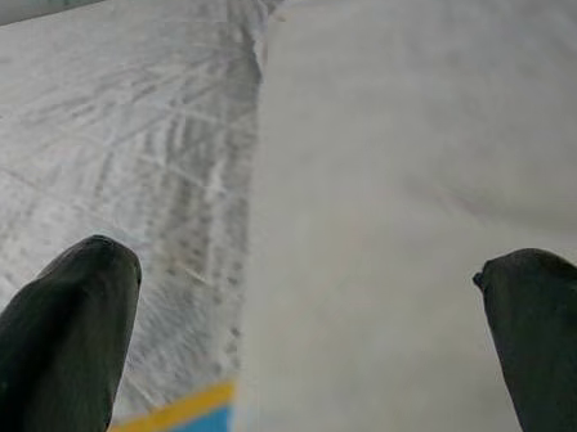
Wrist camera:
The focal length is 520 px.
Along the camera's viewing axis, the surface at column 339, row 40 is 0.346 m out.
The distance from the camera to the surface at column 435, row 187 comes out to 0.208 m.
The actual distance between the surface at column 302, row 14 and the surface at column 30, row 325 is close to 0.424 m.
